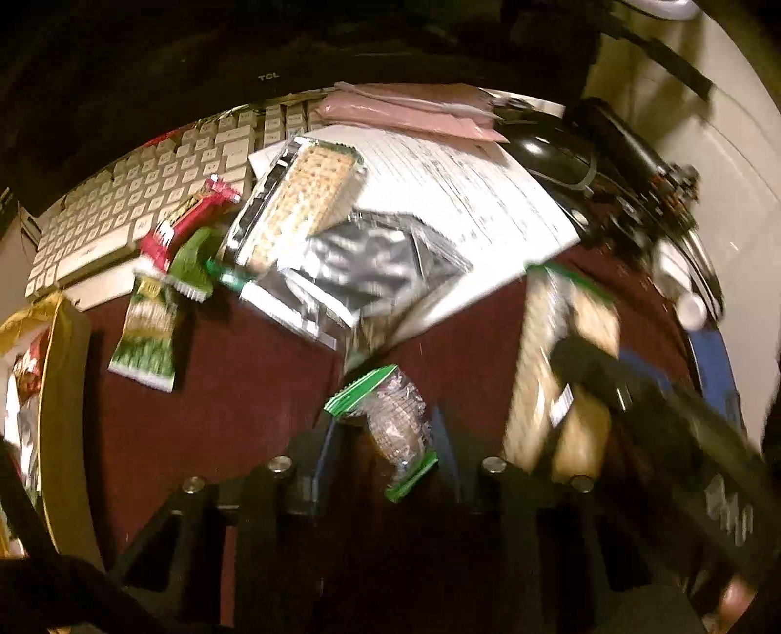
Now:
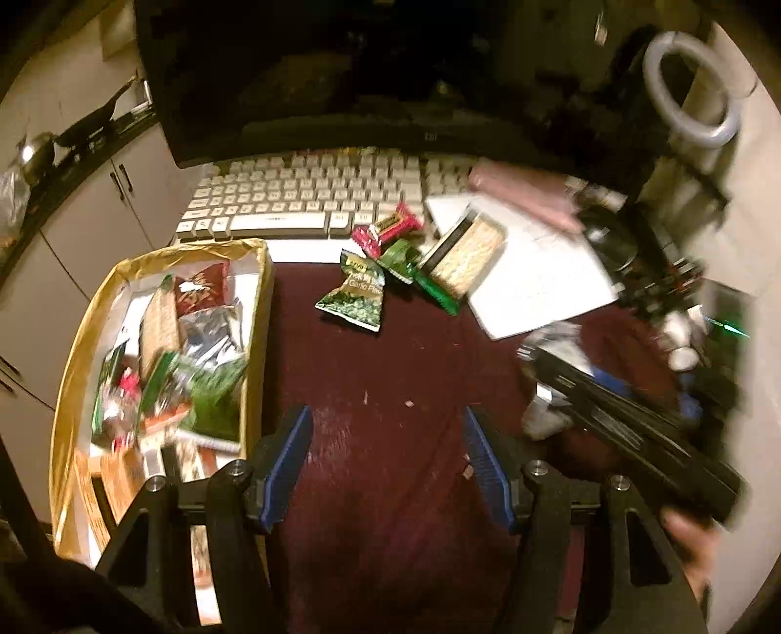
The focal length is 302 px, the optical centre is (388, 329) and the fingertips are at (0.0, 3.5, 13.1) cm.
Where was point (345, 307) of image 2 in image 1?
[136, 359]
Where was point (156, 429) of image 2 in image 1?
out of view
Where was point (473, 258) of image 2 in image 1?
[304, 210]
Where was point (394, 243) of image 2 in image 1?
[189, 238]
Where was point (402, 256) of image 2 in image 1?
[195, 253]
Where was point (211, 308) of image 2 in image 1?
[35, 395]
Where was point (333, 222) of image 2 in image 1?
[136, 232]
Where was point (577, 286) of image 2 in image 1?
[517, 226]
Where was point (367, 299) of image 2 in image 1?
[155, 341]
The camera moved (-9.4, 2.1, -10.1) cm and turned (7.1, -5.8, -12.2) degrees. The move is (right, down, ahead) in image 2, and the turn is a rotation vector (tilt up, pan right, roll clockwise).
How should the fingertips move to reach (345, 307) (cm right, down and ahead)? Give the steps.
Same point in image 1: (136, 359)
Lens distortion: too large to triangulate
Depth: about 23.6 cm
Right of the camera = (x - centre x) * depth / focal length = (345 - 388) * 23.6 / 302 = -3.4 cm
Down from the camera = (y - centre y) * depth / focal length = (307 - 329) * 23.6 / 302 = -1.7 cm
Offset = (right, down, depth) - fingertips = (-3.4, -1.7, 23.6) - (0.0, 3.5, 13.1) = (-3.4, -5.2, 10.5) cm
Between the fingers? no
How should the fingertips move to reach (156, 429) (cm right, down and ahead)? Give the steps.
Same point in image 1: out of view, so can't triangulate
Depth: about 15.4 cm
Right of the camera: about -16.0 cm
Down from the camera: about 6.9 cm
Offset = (right, down, depth) - fingertips = (-16.0, 6.9, 15.4) - (0.0, 3.5, 13.1) = (-16.0, 3.4, 2.3) cm
Between the fingers? no
